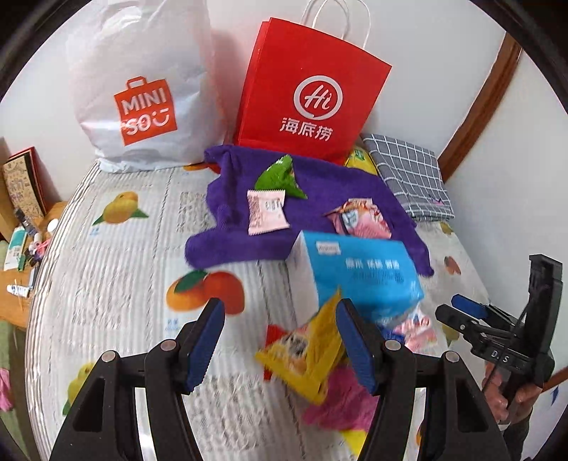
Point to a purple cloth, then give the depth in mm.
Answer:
[320,192], 378 mm

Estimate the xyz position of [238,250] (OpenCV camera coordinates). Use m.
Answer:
(-0.045, 0.004, 0.231)

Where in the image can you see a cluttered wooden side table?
[21, 255]

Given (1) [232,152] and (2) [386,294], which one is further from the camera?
(1) [232,152]

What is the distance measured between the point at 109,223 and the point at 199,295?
0.167 meters

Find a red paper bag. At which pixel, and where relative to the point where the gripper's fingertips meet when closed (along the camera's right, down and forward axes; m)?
(312,92), offset (0.053, -0.284, 0.157)

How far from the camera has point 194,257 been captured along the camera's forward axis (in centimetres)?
21.6

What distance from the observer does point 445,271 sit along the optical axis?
0.358 meters

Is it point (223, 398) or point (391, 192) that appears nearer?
point (223, 398)

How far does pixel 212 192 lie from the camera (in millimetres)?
262

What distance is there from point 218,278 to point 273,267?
65mm

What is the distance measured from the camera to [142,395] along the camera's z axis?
13.0 centimetres

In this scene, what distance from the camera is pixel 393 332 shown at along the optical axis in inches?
8.13

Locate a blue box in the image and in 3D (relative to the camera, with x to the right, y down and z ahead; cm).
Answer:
(359,273), at (7.8, 2.7, 20.7)

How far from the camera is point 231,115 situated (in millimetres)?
387

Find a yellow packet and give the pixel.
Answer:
(305, 351)

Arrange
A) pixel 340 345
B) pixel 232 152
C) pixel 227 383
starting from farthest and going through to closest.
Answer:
pixel 232 152, pixel 227 383, pixel 340 345

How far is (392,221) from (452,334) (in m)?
0.242

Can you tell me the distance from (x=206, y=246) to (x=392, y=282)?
20.1 cm

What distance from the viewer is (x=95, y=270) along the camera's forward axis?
0.182 meters

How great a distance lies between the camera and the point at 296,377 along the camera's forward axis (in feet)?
0.460

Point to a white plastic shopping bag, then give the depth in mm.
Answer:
(142, 89), 190 mm

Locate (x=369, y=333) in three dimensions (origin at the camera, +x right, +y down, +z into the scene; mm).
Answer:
(38, 38, 84)
